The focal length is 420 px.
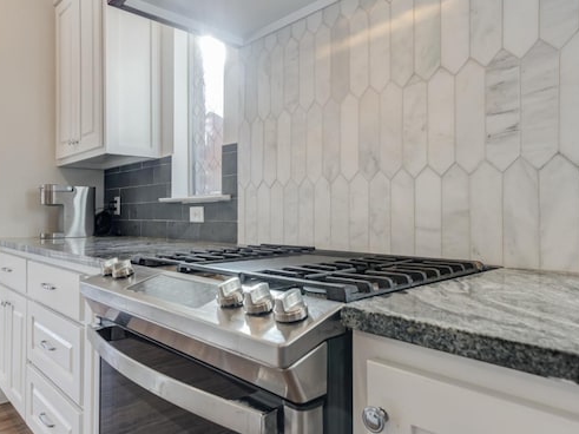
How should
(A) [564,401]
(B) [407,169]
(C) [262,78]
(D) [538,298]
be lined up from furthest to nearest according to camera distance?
(C) [262,78], (B) [407,169], (D) [538,298], (A) [564,401]

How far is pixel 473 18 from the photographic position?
1.11 metres

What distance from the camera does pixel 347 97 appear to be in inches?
54.7

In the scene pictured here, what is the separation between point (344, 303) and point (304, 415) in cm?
17

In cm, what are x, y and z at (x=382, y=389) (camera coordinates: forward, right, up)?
(59, 13, -24)

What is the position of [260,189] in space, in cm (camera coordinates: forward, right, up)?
(171, -12, 11)

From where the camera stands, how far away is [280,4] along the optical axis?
1.47 meters

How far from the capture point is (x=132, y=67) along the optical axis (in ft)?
7.15

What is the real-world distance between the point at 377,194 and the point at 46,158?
2.32 m

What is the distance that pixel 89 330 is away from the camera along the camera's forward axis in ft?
3.66

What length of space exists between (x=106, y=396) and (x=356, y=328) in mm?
854

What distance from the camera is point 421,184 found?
3.98ft

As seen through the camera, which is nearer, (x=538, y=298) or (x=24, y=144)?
(x=538, y=298)

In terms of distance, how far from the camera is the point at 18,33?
250 cm

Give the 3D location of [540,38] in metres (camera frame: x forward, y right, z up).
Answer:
(1.01, 0.59, 0.42)

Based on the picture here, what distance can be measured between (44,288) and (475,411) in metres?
1.68

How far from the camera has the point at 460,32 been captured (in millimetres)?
1135

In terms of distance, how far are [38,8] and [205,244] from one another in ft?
6.79

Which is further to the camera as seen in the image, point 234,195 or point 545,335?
point 234,195

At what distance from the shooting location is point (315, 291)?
0.73 meters

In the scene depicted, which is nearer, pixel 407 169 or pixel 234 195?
pixel 407 169

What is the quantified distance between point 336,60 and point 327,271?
2.79ft

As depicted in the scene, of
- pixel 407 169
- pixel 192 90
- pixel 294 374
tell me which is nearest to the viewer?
pixel 294 374
